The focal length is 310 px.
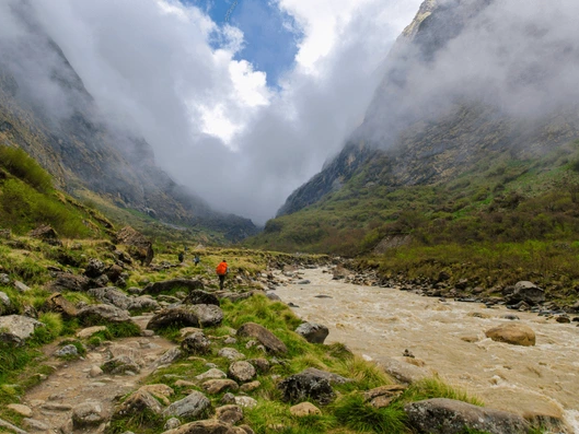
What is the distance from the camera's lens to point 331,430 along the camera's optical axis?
17.1ft

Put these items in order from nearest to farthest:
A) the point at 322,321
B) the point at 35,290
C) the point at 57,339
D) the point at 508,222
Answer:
the point at 57,339 < the point at 35,290 < the point at 322,321 < the point at 508,222

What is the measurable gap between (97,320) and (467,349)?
1495 centimetres

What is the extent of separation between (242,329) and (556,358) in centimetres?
1274

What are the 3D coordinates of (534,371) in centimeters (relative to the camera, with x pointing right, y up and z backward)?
(890, -561, -1135)

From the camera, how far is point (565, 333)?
15.7 m

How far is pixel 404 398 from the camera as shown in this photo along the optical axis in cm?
608

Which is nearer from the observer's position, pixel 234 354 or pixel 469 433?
pixel 469 433

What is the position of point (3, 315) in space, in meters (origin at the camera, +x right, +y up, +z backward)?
(-7.00, -2.42, -7.59)

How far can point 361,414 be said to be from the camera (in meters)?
5.55

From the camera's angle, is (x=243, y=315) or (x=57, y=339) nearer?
(x=57, y=339)

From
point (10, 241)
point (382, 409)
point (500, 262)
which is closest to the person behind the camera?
point (382, 409)

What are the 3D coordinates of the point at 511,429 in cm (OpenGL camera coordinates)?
(368, -352, -518)

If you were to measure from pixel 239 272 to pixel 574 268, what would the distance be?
32.1 m

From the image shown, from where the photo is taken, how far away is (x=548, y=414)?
730 centimetres

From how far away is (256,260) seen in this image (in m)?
67.6

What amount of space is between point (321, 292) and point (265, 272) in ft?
59.0

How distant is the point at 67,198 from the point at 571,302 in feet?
169

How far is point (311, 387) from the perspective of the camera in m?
6.32

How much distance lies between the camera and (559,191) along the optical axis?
2247 inches

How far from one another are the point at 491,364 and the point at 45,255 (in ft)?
68.9

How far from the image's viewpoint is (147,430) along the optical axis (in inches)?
178

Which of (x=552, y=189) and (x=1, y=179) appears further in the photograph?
(x=552, y=189)
